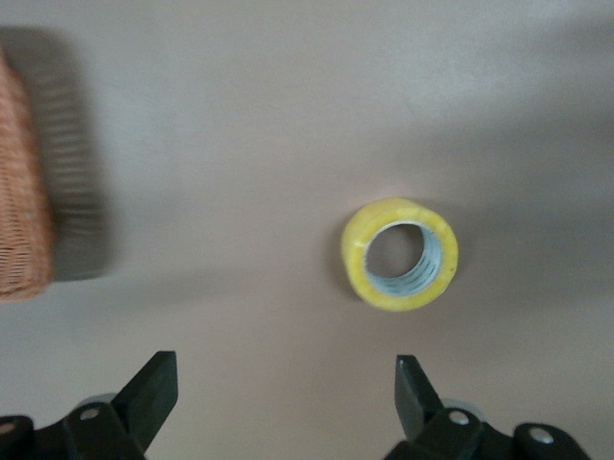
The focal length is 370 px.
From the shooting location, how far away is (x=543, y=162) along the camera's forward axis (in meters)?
0.395

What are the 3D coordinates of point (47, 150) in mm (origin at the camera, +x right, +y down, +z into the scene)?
(-261, -83, 367)

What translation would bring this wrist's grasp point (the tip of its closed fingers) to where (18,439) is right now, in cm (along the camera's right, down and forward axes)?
(-6.3, -1.0, -7.1)

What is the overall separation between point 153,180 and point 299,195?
15.2 cm

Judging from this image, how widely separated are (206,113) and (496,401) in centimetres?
49.1

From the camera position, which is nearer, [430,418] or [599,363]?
[430,418]

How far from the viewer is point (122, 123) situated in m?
0.364

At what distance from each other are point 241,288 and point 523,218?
1.065 feet

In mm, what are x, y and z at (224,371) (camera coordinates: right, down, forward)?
(-103, 165, 445)

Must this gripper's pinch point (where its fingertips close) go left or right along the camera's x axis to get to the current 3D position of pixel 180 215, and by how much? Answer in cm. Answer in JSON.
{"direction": "left", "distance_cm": 12.6}

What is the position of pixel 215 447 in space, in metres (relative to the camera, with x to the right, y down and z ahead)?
(-0.121, 0.274, 0.474)

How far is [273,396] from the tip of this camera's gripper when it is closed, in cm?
32.6

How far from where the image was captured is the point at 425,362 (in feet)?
1.493

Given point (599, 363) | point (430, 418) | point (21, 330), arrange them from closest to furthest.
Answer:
1. point (430, 418)
2. point (21, 330)
3. point (599, 363)

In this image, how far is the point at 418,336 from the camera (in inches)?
17.53

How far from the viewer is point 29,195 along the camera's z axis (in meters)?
0.315

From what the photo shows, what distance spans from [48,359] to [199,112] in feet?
1.107

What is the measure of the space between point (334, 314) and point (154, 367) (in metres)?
0.315

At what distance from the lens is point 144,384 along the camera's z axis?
0.399ft

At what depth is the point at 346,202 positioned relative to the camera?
0.398 metres

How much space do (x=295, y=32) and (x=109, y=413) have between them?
34.9cm

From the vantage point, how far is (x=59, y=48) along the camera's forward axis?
34.3cm

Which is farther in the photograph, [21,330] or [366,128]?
[21,330]

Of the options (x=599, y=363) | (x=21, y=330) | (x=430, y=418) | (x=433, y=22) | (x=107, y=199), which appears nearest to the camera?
(x=430, y=418)

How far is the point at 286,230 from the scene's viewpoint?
0.403 meters

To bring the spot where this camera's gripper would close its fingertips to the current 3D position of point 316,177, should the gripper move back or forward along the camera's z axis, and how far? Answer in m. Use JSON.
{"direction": "forward", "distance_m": 0.225}

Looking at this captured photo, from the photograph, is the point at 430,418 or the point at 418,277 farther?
the point at 418,277
